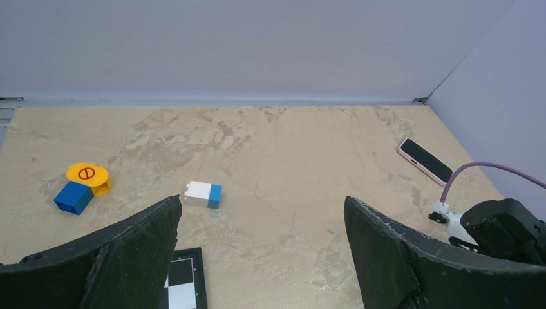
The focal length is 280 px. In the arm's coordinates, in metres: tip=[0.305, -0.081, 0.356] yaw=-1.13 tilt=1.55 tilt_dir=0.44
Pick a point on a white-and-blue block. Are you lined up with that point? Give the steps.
White-and-blue block: pixel (203, 193)
Where the gripper would land, going straight down: below the image
Error right in the image ≈ -0.048 m
Error up in the image ≈ 0.191 m
Image right, in the arm's axes = (cos(yaw), sin(yaw)) = (cos(-1.13), sin(-1.13)) = (0.427, -0.904)
Image up, in the arm's axes = (-sin(yaw), cos(yaw)) = (0.904, 0.427)
Move = error right * image right + error up * image up = -0.048 * (0.427, -0.904) + 0.191 * (0.904, 0.427) = (0.152, 0.125) m
Goal = tip + move = (0.305, -0.081) + (0.152, 0.125) = (0.457, 0.044) m
Length of the move = sqrt(0.152^2 + 0.125^2) = 0.197 m
Lined up (within 0.02 m)? 0.197 >= 0.02, so no
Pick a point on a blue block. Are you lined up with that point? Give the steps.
Blue block: pixel (73, 199)
Where the gripper would land, going straight down: below the image
Error right in the image ≈ -0.241 m
Error up in the image ≈ 0.149 m
Image right, in the arm's axes = (cos(yaw), sin(yaw)) = (cos(-1.13), sin(-1.13)) = (0.427, -0.904)
Image up, in the arm's axes = (-sin(yaw), cos(yaw)) = (0.904, 0.427)
Move = error right * image right + error up * image up = -0.241 * (0.427, -0.904) + 0.149 * (0.904, 0.427) = (0.032, 0.281) m
Goal = tip + move = (0.305, -0.081) + (0.032, 0.281) = (0.337, 0.200) m
Length of the move = sqrt(0.032^2 + 0.281^2) = 0.283 m
Lined up (within 0.02 m)? 0.283 >= 0.02, so no
